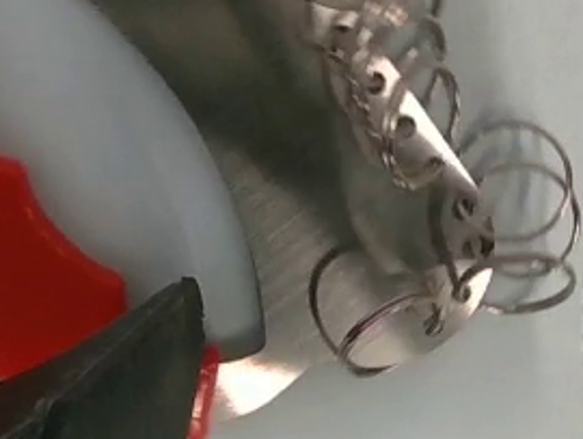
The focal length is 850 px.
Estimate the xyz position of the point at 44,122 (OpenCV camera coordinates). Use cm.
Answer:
(-3.7, -1.5, 13.4)

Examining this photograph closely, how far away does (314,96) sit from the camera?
0.499ft

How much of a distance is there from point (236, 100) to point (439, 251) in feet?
0.161

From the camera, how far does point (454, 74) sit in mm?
156

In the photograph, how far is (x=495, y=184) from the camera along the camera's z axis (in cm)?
16.4

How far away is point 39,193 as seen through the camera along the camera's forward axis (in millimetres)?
137

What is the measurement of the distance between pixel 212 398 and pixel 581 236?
0.082 metres

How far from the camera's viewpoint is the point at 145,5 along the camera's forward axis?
14.3 centimetres

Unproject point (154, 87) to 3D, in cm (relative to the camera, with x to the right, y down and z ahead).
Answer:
(-2.1, -2.1, 13.8)

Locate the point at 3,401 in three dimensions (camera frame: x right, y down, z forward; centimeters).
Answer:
(-3.2, 2.0, 9.8)

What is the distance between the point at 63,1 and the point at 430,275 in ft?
0.273

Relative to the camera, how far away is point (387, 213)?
160 mm

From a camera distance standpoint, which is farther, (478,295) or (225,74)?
(478,295)

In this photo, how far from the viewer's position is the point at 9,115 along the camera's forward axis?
0.133 m

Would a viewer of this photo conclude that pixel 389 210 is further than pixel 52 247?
Yes

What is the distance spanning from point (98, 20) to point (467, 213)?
0.247ft

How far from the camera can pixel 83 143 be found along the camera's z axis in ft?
0.445

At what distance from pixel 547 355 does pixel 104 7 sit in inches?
4.45

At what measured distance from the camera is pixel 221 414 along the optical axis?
0.164m

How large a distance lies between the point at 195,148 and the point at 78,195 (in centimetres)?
2.0

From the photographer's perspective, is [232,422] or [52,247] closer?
[52,247]
